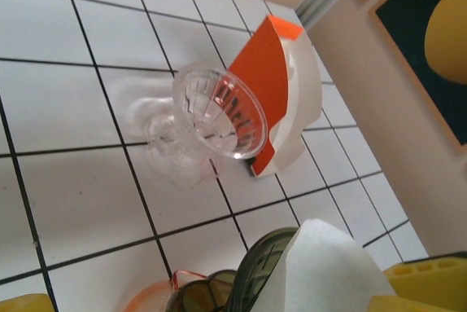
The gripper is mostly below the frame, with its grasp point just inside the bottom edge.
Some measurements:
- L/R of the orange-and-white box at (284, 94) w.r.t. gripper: Right
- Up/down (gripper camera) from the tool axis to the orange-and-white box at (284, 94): Up
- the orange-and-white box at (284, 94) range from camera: 33 centimeters
